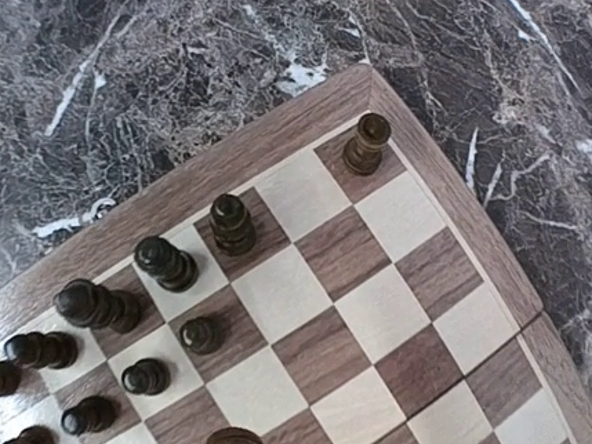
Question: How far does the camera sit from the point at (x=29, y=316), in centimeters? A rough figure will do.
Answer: 18cm, roughly.

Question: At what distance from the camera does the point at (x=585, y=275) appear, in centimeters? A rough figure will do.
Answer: It's roughly 23cm from the lens.

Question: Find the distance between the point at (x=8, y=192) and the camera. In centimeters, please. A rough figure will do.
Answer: 22cm or so.

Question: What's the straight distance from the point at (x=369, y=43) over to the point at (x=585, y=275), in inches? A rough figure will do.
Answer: It's about 7in.

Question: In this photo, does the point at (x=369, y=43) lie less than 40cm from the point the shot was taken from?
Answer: Yes

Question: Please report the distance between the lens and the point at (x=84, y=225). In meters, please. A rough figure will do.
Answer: It's roughly 0.22m from the lens.

